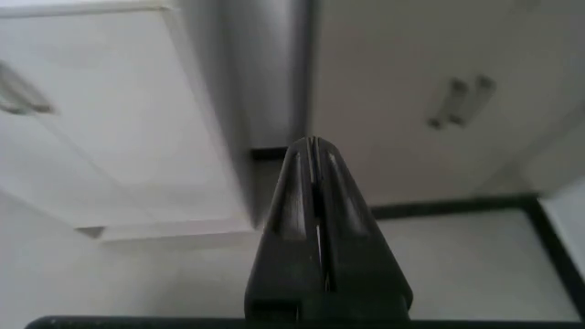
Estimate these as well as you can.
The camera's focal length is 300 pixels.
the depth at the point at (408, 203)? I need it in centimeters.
approximately 112.4cm

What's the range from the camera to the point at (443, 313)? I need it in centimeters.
approximately 99.9cm

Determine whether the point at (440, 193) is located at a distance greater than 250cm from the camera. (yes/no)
no

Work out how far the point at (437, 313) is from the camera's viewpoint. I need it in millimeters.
approximately 997mm

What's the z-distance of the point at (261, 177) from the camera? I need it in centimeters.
approximately 113.3cm

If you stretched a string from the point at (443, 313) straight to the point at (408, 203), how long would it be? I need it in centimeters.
approximately 38.6cm

